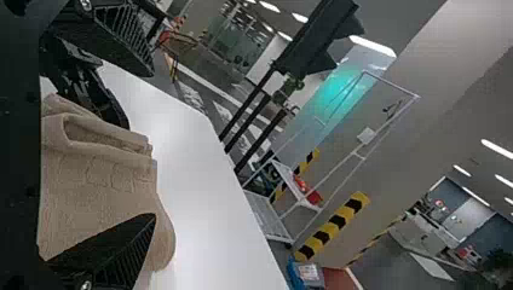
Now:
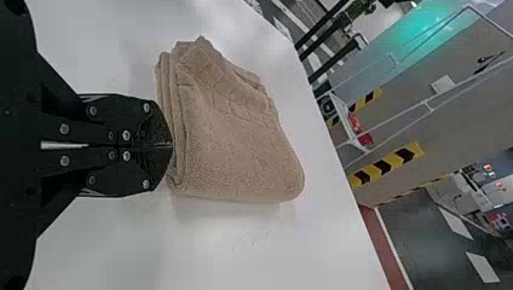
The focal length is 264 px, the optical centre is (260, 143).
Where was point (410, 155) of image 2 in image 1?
[359, 204]
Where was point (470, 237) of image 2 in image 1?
[450, 279]
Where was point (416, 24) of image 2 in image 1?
[332, 90]
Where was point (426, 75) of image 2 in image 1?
[351, 130]
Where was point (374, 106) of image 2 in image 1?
[316, 165]
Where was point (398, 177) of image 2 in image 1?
[357, 229]
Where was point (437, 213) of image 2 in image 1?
[410, 259]
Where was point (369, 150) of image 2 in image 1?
[321, 208]
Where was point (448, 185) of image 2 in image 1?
[410, 228]
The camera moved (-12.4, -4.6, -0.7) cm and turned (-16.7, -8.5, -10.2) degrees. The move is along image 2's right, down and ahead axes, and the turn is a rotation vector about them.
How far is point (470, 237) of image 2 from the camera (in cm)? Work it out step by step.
In image 1: (450, 279)
Lens distortion: small
With the camera's turn undone = (450, 279) rotated by (16.7, 8.5, 10.2) degrees = (466, 235)
Shift in x = 466 - 470 = -4 px, too small to triangulate
Depth ≈ 628.2 cm
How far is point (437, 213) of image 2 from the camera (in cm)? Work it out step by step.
In image 1: (410, 259)
Lens distortion: small
With the camera's turn undone = (410, 259) rotated by (16.7, 8.5, 10.2) degrees = (432, 209)
Shift in x = 432 - 437 = -5 px, too small to triangulate
Depth ≈ 526.1 cm
